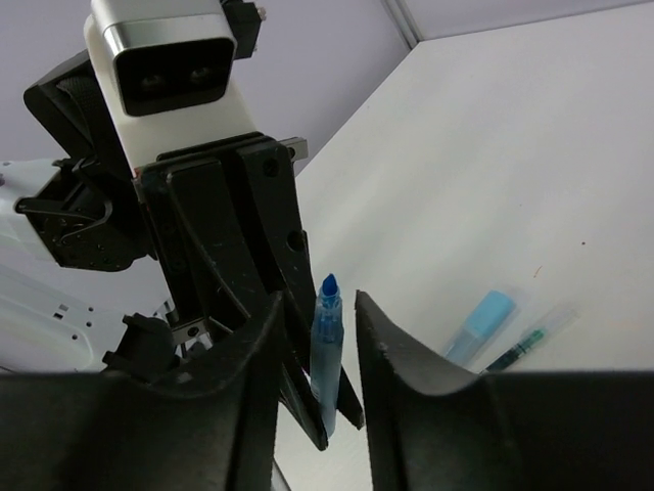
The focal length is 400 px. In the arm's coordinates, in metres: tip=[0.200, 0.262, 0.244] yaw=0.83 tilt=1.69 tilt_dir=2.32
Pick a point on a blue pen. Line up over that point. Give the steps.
Blue pen: at (328, 386)
Spot straight below the gripper: (510, 481)
Gap right in the image ≈ -0.012 m
Gap up in the image ≈ -0.019 m, after correcting for the viewing angle (in raw pixels, the point is above the landing spot)
Image right, in the arm's axes = (cos(yaw), sin(yaw)) = (cos(0.83), sin(0.83)) = (0.675, 0.738)
Image up, in the arm's axes = (-sin(yaw), cos(yaw)) = (-0.738, 0.675)
Move = gap right · image right + gap up · image up = -0.012 · (0.675, 0.738) + (-0.019) · (-0.738, 0.675) = (0.006, -0.022) m
Goal = tip + move = (0.200, 0.262) + (0.006, -0.022) = (0.206, 0.240) m
Length of the move = √(0.006² + (-0.022)²) = 0.023 m
Lined up before the move (within 0.02 m)? 0.023 ≥ 0.02, so no
